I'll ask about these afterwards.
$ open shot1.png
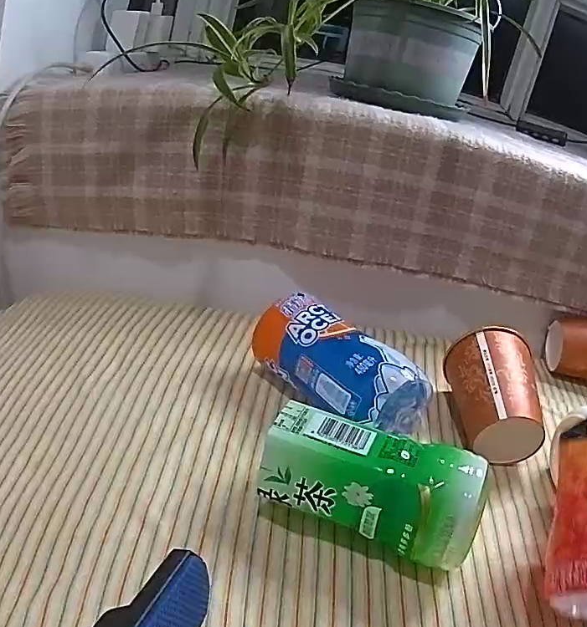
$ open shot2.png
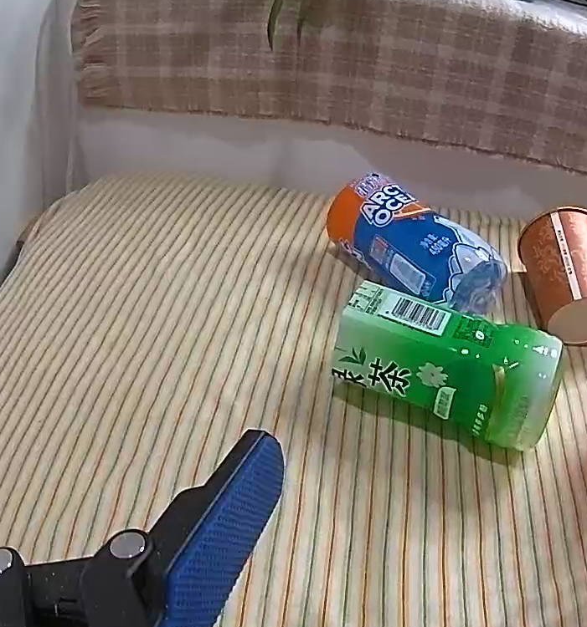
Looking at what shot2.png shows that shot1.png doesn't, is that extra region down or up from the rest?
Down.
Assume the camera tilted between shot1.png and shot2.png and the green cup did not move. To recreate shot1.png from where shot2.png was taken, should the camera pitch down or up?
Up.
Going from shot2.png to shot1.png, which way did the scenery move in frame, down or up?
Down.
